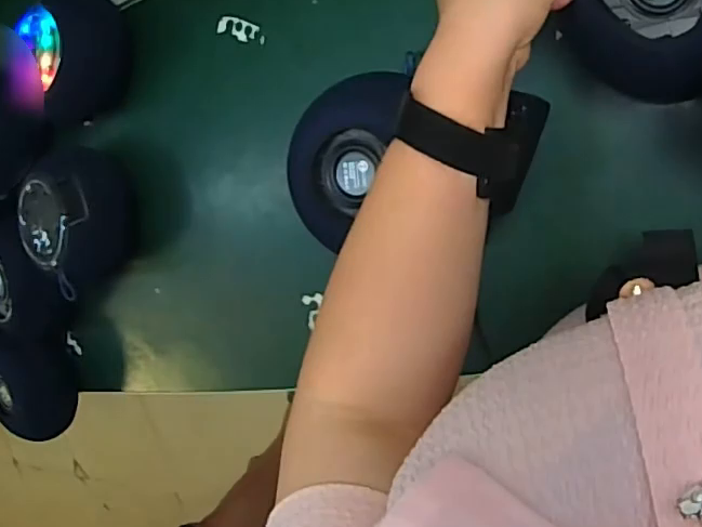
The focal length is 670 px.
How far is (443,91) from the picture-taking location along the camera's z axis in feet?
1.009

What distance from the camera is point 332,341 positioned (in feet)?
1.059

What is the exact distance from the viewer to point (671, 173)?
432mm

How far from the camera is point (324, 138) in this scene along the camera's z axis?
448mm

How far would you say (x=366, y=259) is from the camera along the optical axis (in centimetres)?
32.1

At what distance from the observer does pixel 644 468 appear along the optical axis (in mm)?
188

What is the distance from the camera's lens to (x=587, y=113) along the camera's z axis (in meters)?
0.460

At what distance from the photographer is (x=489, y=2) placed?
0.301 metres

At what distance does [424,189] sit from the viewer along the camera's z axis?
310 millimetres
